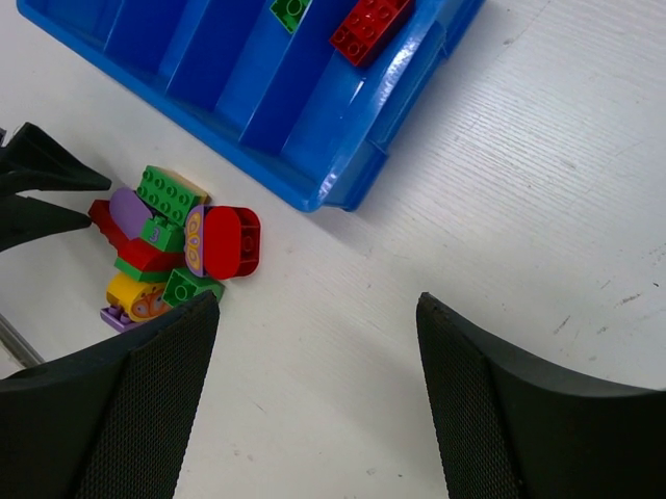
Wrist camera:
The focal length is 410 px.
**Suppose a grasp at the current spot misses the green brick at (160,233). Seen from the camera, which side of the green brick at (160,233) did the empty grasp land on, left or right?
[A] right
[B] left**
[A] right

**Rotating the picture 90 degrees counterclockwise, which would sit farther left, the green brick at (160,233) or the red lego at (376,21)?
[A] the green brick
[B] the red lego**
[B] the red lego

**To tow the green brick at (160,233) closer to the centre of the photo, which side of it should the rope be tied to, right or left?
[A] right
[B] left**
[A] right

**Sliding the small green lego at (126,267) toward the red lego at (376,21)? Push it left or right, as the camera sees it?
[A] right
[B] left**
[A] right

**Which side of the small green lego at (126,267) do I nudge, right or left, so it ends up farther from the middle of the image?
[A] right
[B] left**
[A] right

